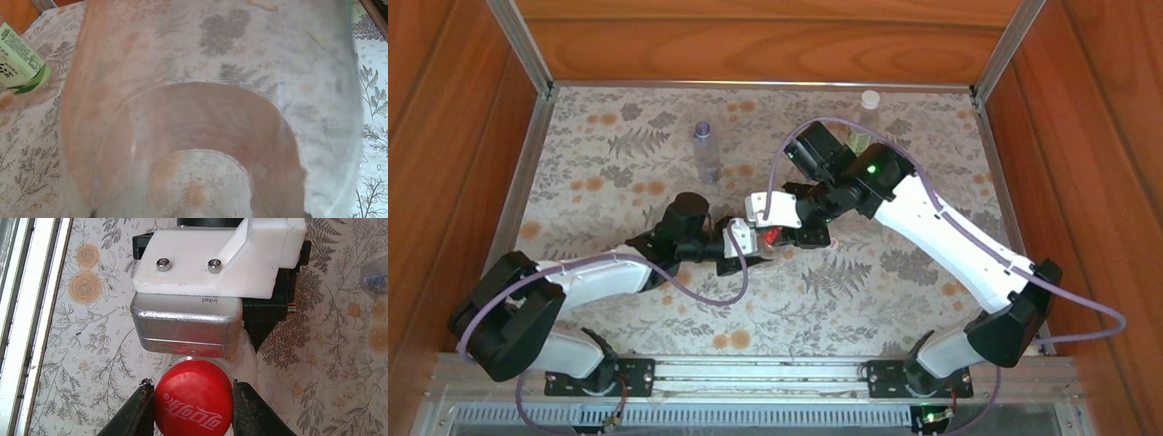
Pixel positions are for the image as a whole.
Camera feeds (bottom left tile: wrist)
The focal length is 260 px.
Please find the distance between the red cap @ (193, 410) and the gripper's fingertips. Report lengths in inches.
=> 0.2
